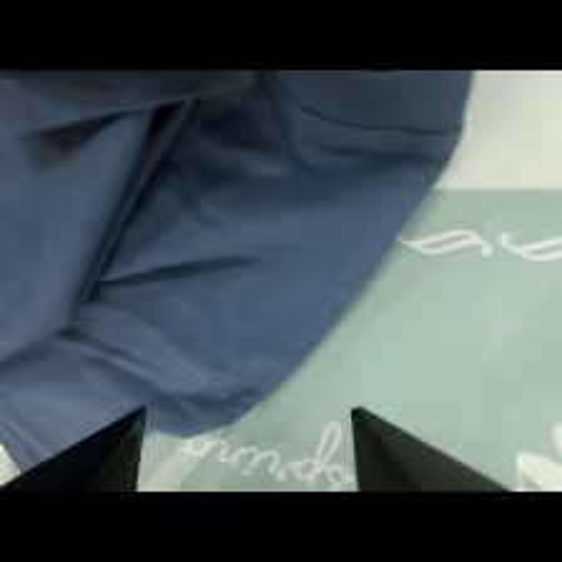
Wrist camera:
- distance camera the surface at (299, 370)
- It's 27.2 centimetres away.
- Give the depth of the surface at (387, 181) relative to the camera.
- Close to 21.3 centimetres.
- How far do you reckon the surface at (217, 312) is from the surface at (149, 332)?
- ~4.6 centimetres
- Find the distance between the surface at (284, 342) and the camera.
- Somewhere near 26.5 centimetres.
- What is the distance between the camera and the surface at (74, 124)?
- The depth is 25.5 centimetres.
- Find the depth of the surface at (36, 249).
- 29.9 centimetres.
- Say the depth of the surface at (217, 312).
- It's 27.4 centimetres away.
